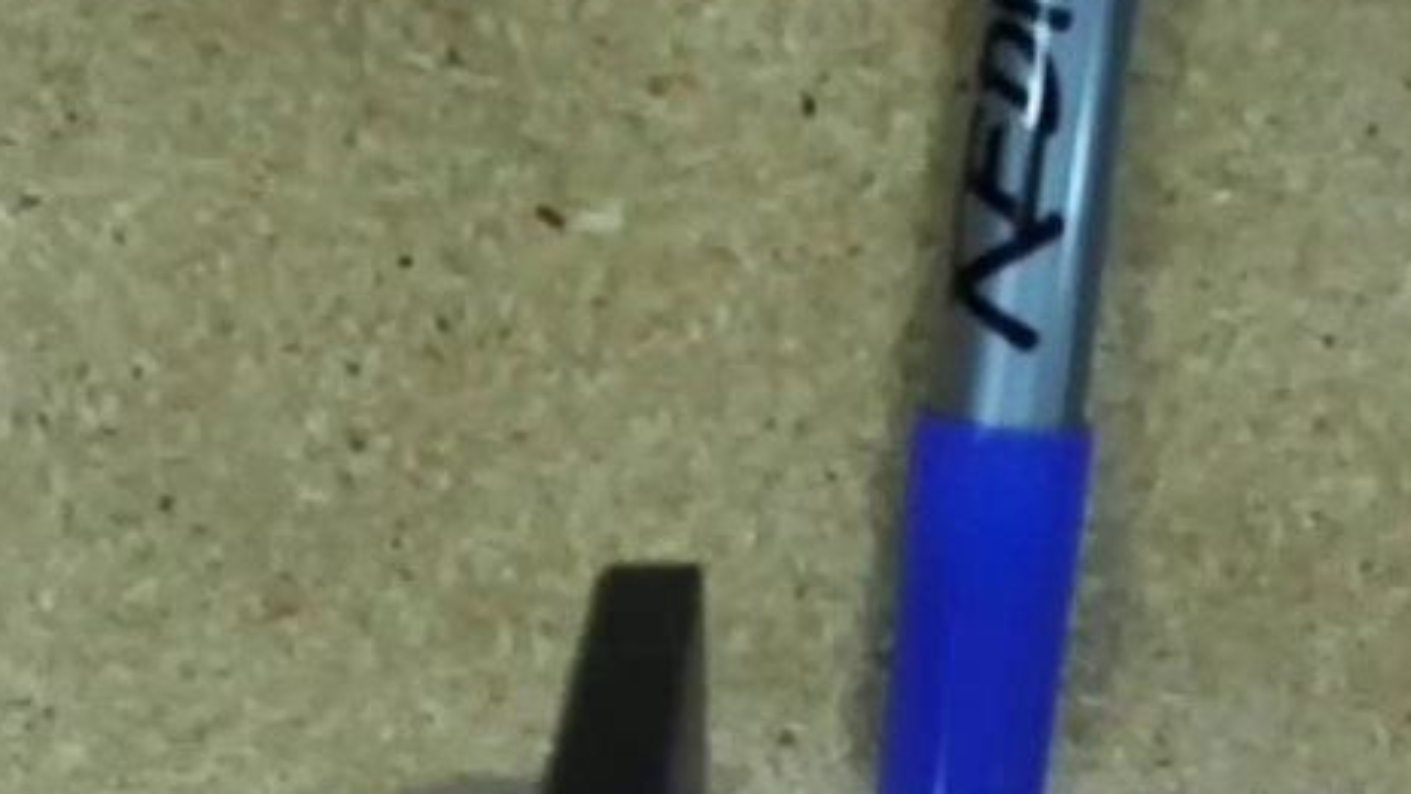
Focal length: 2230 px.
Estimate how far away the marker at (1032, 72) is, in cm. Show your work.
Real size ≈ 1.4 cm
Edges: (973, 65), (1121, 83)
Size in the image = sqrt((1121 - 973)^2 + (83 - 65)^2) = 149 px
Depth = focal length * real size / size in the image = 2230 * 1.4 / 149 = 21.0 cm
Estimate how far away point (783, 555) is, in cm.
23.4
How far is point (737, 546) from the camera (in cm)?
23.4
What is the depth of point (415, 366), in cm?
22.8
